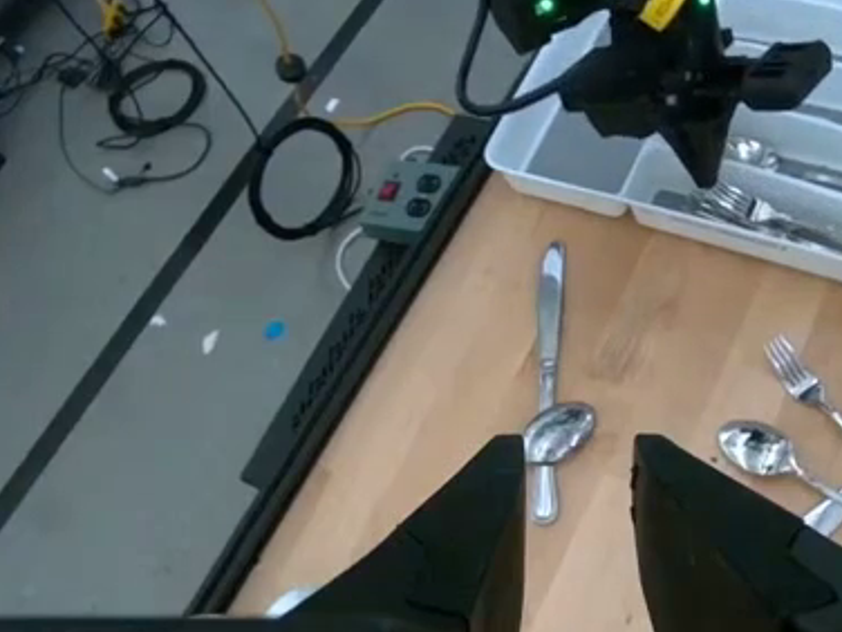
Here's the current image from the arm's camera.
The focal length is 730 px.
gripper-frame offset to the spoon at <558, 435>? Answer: Right by 1.8 cm, down by 18.6 cm, forward by 38.0 cm.
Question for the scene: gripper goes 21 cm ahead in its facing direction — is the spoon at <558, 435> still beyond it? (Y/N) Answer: Y.
